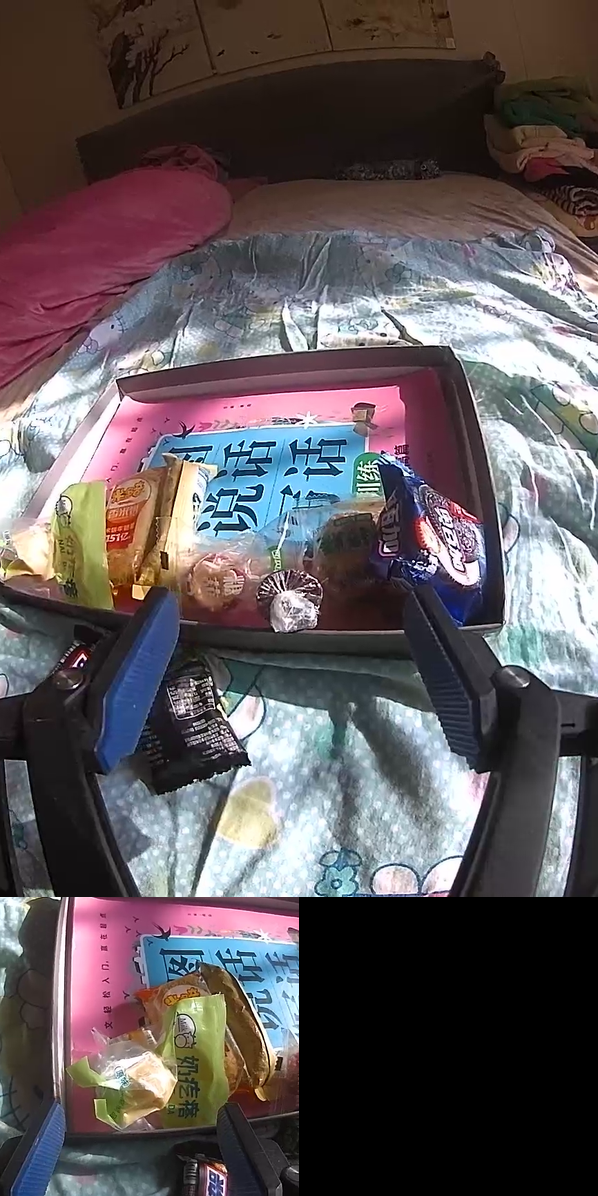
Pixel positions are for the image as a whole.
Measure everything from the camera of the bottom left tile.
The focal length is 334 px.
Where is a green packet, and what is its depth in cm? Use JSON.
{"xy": [196, 1069], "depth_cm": 18.0}
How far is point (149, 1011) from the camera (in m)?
0.225
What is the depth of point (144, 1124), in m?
0.178
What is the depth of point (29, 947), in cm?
24.7
